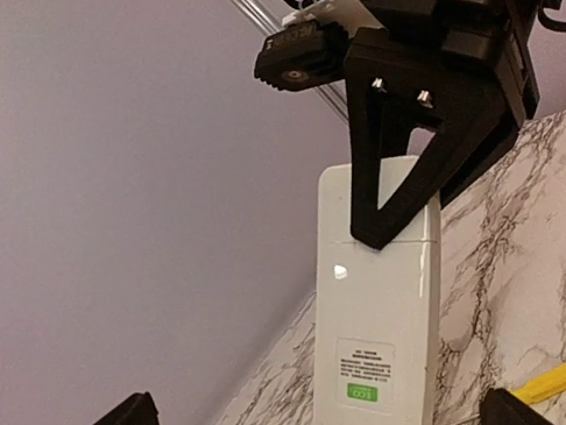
[request] Distance of the printed label at pixel 362,392 from the lens?
[reply] ~6.0 inches
[request] How far is the spot at 426,413 from me, looking through this camera?
[reply] ~5.4 inches
[request] depth from camera for the spot at 5,316
[reply] ~20.5 inches
[request] The printed label at pixel 362,392 and the spot at 425,309: distance?
[reply] ~1.8 inches
[request] how far past the spot at 425,309 is the spot at 186,55, depth-wise
[reply] ~23.7 inches
[request] Tell me how much more distant the spot at 544,373 is than the spot at 306,19.
[reply] ~1.8 inches
[request] What distance is the spot at 469,57 from the camera at?
[reply] ~4.2 inches
